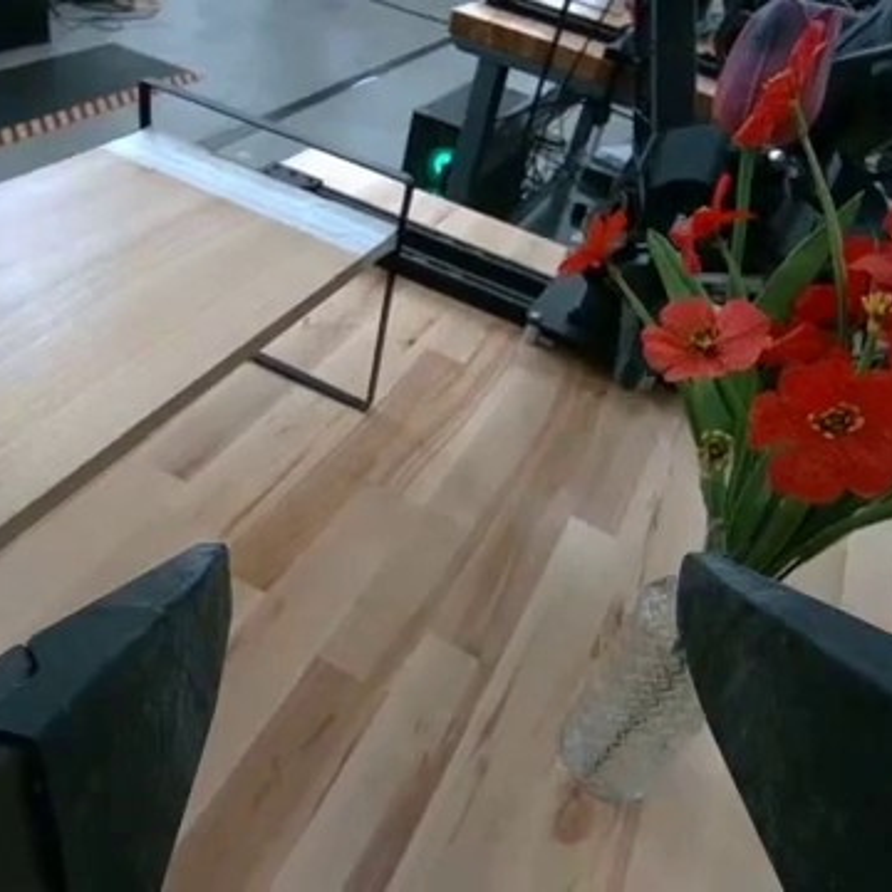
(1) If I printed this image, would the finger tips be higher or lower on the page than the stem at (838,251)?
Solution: Lower
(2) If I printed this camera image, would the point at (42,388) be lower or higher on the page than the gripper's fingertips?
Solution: Higher
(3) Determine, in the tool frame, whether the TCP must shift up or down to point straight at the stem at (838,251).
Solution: Up
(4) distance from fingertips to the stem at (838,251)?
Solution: Approx. 21.9 centimeters
